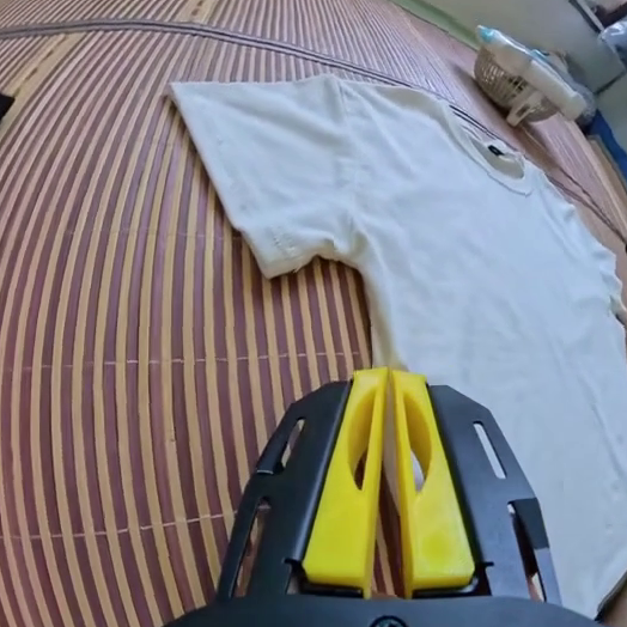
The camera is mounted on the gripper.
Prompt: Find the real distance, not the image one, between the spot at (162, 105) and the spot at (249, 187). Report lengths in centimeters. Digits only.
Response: 12.1

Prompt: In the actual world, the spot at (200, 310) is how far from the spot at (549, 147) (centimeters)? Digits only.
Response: 98.7

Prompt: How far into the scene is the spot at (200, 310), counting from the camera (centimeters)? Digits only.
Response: 18.7

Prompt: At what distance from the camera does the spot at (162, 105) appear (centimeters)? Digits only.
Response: 24.6

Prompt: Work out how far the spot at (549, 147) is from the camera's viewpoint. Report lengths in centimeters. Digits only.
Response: 72.7

